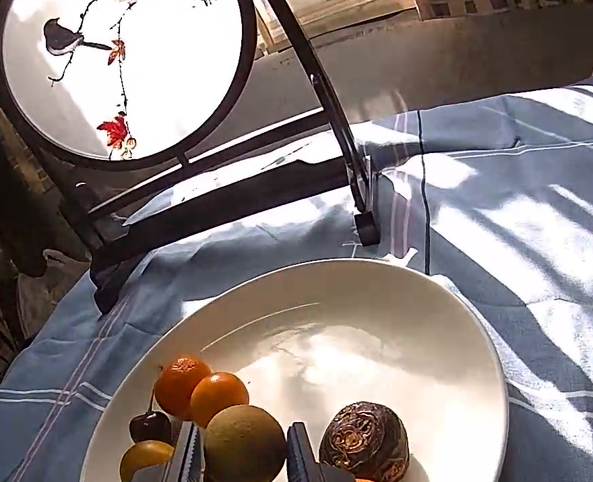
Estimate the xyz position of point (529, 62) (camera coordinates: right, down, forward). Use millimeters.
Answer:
(583, -475, 854)

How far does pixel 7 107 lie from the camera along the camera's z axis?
398 mm

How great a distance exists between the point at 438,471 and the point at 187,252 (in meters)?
0.403

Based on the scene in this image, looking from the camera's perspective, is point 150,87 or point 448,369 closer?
point 448,369

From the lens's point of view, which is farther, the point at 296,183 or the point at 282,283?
the point at 296,183

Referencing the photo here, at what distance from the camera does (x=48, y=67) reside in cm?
38.1

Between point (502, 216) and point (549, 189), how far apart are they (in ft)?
0.206

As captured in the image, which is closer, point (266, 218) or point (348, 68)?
point (266, 218)

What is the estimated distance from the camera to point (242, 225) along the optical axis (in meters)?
0.504

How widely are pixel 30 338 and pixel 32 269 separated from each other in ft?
0.857

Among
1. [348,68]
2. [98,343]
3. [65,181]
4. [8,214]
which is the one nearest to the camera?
[98,343]

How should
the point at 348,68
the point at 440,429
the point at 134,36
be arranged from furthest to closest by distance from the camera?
the point at 348,68
the point at 134,36
the point at 440,429

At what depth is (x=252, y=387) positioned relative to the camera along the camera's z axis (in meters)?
0.264

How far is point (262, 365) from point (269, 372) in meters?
0.010

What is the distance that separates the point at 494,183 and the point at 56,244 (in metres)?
1.619

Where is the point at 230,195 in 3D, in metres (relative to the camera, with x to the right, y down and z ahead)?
(-0.073, -0.052, 0.460)

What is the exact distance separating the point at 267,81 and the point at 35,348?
89.5cm

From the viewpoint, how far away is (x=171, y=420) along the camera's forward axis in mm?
246

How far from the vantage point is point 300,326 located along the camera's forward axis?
0.290 metres

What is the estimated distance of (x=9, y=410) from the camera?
14.48 inches

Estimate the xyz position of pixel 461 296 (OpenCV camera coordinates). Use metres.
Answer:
(0.116, 0.034, 0.273)

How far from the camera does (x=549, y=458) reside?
149 millimetres

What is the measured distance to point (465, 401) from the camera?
180 millimetres
